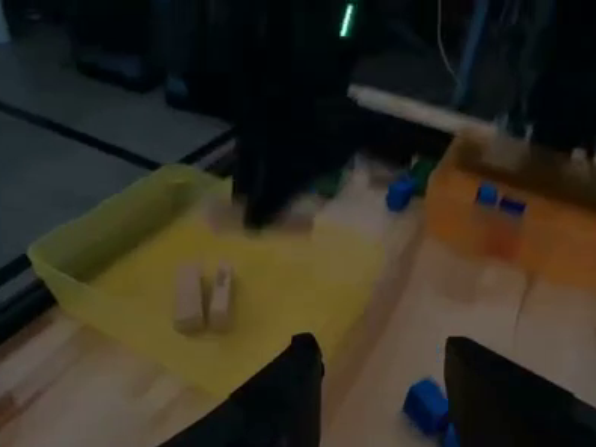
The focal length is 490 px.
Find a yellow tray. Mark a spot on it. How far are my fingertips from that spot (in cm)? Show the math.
Where the fingertips would meet: pixel (388, 361), depth ≈ 11.0 cm
Yellow tray: pixel (109, 255), depth ≈ 48.1 cm
Ahead = object depth - fingertip depth = 48.1 - 11.0 = 37.1 cm
Right of the fingertips ≈ -24.1 cm
Down from the fingertips ≈ -3.9 cm
Total distance = √(ahead² + right² + down²) = √(37.1² + (-24.1)² + (-3.9)²) = 44.4 cm
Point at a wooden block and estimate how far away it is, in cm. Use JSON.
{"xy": [190, 319], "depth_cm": 42.2}
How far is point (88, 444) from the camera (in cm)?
35.0
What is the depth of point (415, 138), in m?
0.75
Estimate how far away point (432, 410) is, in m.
0.37
